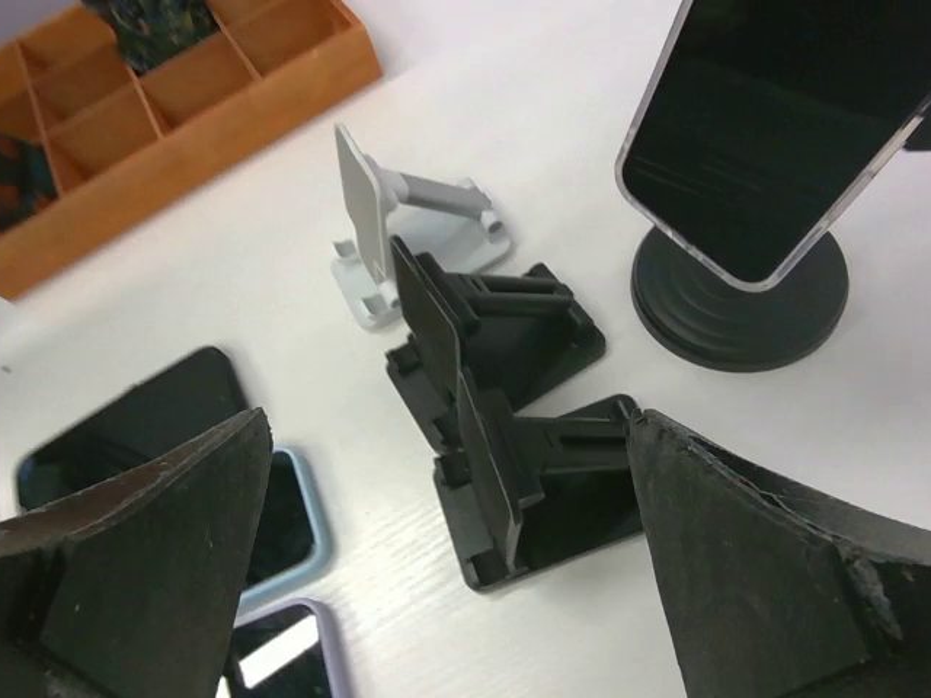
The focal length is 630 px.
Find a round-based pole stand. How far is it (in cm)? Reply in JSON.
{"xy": [733, 330], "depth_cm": 33.1}
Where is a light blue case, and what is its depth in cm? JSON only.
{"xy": [288, 580], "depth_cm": 32.5}
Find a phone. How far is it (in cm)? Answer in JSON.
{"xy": [794, 87], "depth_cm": 18.0}
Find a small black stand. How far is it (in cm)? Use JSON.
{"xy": [533, 483], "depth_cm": 24.1}
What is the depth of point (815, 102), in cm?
17.7
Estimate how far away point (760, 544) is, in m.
0.086
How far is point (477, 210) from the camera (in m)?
0.387
